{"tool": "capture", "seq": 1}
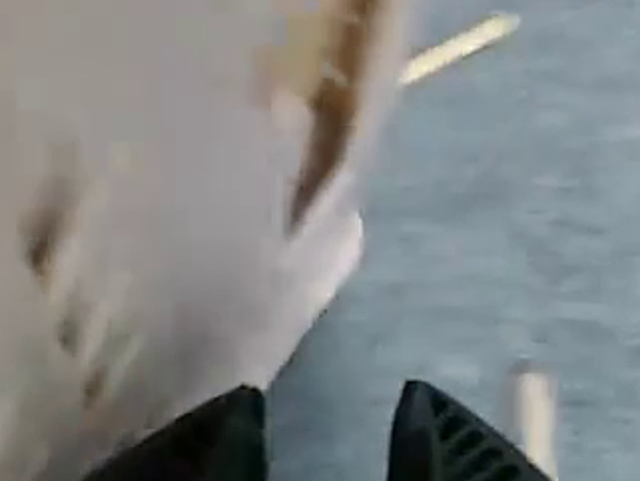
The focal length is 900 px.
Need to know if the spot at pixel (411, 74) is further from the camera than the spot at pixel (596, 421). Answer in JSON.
{"estimate": true}
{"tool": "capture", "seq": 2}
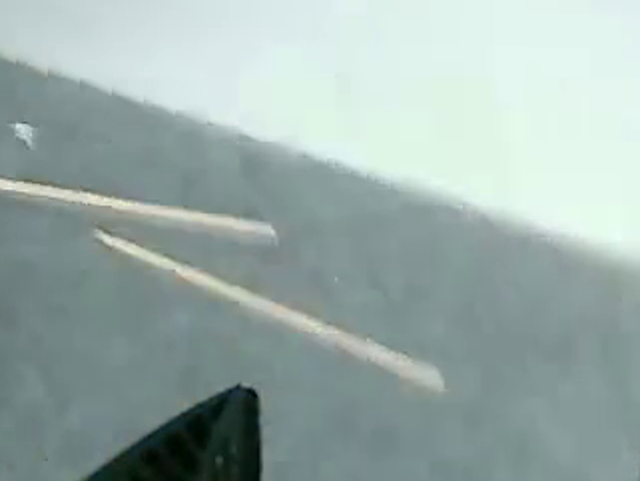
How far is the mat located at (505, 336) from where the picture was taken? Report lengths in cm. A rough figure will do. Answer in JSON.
{"estimate_cm": 49}
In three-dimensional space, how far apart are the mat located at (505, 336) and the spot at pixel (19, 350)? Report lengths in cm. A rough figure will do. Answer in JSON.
{"estimate_cm": 25}
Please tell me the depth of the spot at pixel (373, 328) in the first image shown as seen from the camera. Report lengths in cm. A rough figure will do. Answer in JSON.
{"estimate_cm": 20}
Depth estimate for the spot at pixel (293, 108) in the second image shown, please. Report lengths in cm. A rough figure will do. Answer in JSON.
{"estimate_cm": 50}
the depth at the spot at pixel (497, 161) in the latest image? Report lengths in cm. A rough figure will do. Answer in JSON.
{"estimate_cm": 50}
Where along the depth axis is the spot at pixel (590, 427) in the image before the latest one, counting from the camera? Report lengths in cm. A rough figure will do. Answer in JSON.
{"estimate_cm": 19}
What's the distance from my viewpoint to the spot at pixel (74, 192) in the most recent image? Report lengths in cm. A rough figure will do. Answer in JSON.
{"estimate_cm": 46}
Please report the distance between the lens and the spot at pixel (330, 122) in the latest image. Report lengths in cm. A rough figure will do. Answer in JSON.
{"estimate_cm": 50}
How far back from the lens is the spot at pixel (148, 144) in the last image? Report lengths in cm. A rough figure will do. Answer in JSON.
{"estimate_cm": 49}
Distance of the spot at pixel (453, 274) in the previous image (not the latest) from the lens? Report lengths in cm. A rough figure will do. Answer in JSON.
{"estimate_cm": 21}
